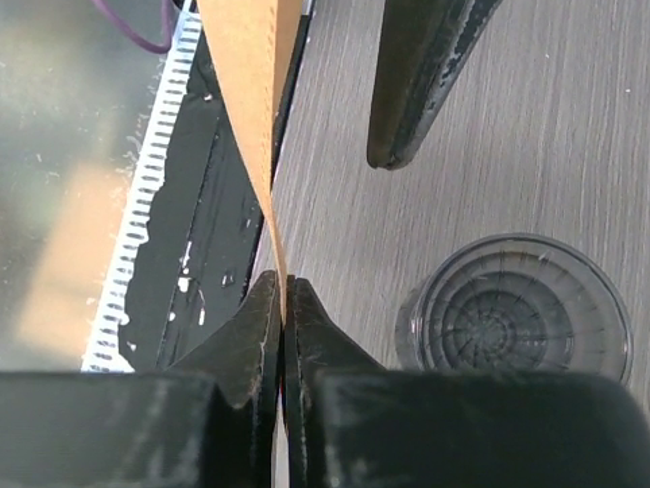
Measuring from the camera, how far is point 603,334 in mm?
279

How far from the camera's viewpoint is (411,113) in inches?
4.81

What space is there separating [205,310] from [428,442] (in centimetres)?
44.3

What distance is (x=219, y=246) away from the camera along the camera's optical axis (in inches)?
18.40

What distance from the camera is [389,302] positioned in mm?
449

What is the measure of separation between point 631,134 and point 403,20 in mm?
412

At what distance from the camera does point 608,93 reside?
46.2cm

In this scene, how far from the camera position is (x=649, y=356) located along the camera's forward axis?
0.427 metres

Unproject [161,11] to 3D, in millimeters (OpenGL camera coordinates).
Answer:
(-164, 233, -509)

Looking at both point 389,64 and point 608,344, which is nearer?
point 389,64

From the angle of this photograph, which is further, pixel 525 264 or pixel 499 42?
pixel 499 42

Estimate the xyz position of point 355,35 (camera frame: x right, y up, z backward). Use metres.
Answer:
(0.028, 0.196, -0.490)

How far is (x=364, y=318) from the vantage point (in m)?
0.448

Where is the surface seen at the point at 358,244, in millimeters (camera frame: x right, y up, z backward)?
(28, 0, -459)

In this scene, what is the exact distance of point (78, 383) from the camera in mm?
34

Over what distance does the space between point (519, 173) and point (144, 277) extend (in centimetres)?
34.0

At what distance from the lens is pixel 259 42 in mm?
107

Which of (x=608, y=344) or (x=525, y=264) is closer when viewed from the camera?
(x=608, y=344)

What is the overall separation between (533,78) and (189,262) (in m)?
0.345

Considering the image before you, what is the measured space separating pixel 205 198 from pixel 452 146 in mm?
224

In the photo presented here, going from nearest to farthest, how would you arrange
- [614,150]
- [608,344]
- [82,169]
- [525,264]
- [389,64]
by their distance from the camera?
[389,64] → [608,344] → [525,264] → [614,150] → [82,169]

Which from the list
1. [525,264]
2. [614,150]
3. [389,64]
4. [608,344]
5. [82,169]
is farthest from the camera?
[82,169]

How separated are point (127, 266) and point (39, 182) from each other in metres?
0.126
